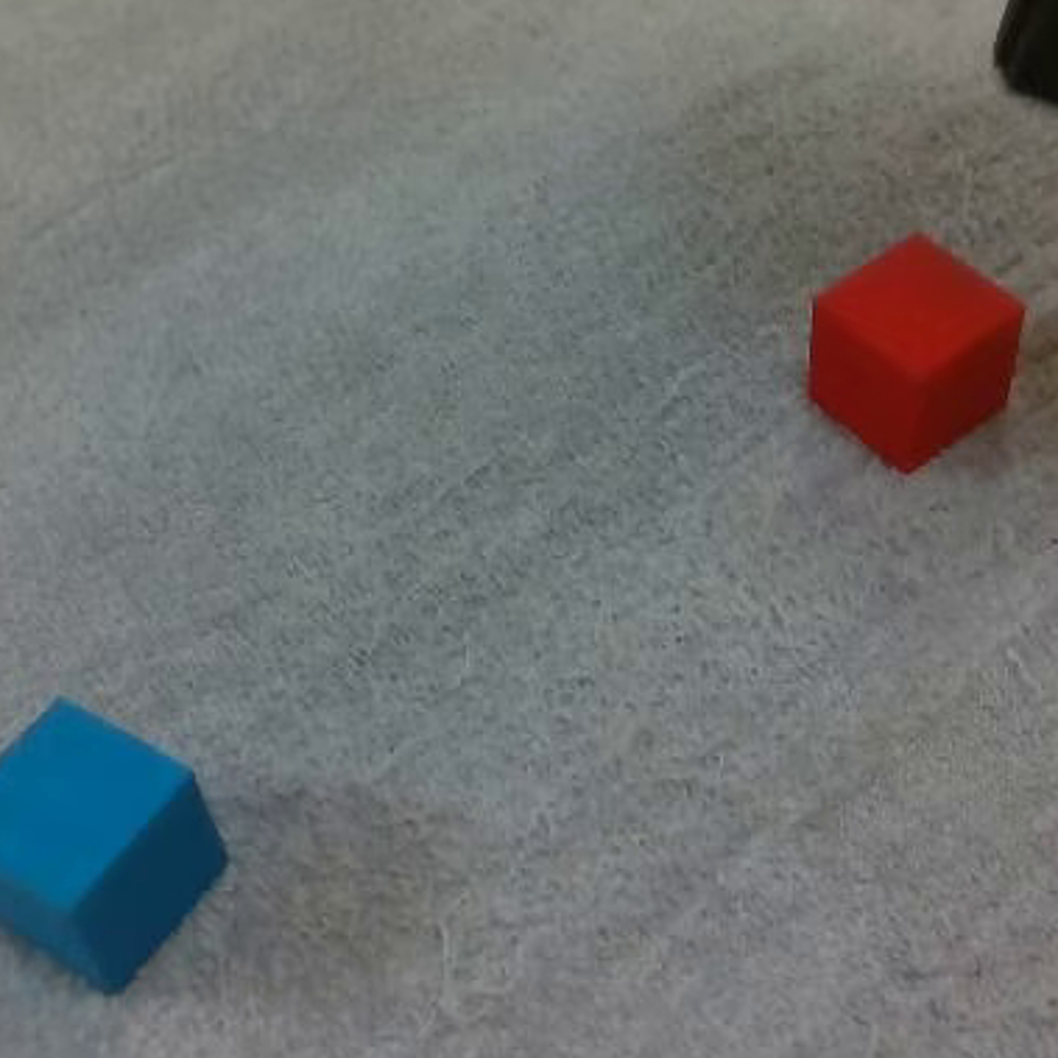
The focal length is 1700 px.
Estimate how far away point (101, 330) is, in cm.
32.5
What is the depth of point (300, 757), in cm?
26.6
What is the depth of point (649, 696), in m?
0.27
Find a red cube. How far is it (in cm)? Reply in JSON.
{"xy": [914, 353], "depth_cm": 28.3}
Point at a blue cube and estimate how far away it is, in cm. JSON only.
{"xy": [85, 841], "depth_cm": 23.3}
